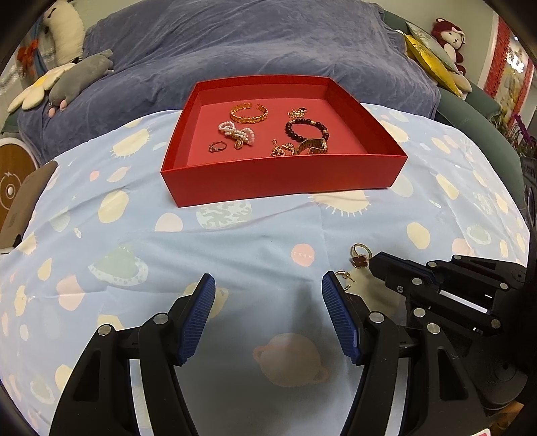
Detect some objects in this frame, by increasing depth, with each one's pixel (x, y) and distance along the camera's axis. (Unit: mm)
- red box: [201, 165], 155 mm
- white pearl bracelet: [246, 135], 239 mm
- dark beaded bracelet: [289, 131], 258 mm
- gold bangle: [253, 120], 275 mm
- gold chain: [299, 113], 296 mm

